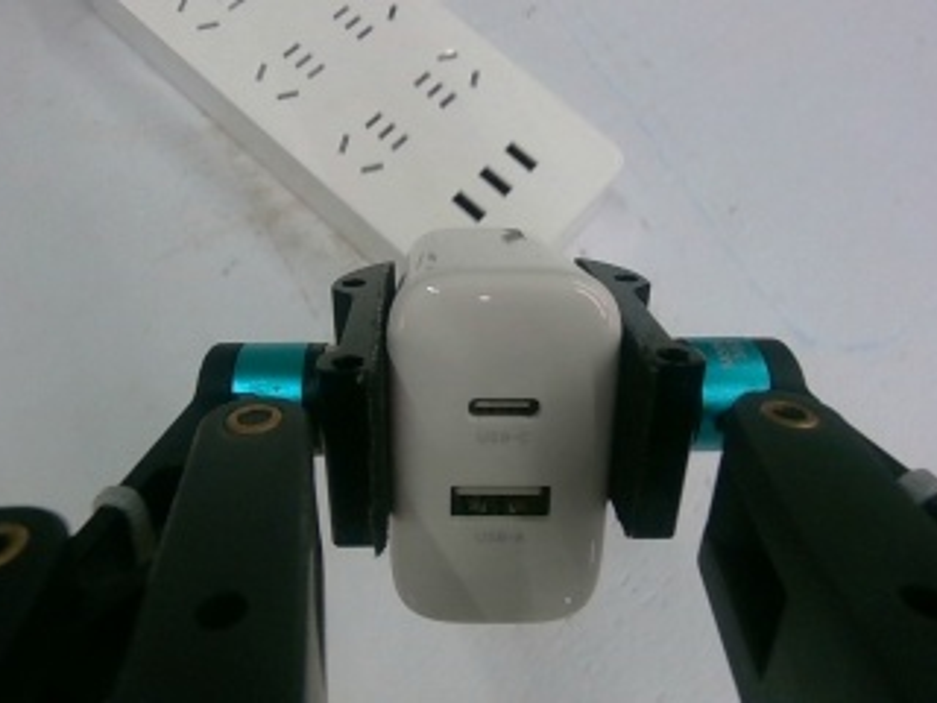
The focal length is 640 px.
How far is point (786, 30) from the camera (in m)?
0.292
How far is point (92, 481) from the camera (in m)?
0.211
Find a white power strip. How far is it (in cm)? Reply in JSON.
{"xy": [393, 118], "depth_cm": 22.7}
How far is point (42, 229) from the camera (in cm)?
23.6
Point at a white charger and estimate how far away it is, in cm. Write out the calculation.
Location: (505, 332)
Edges: (393, 424), (610, 424)
Size in the image = 610 - 393 = 217 px
Actual size: about 3.2 cm
Depth = focal length * actual size / size in the image = 640 * 3.2 / 217 = 9.4 cm
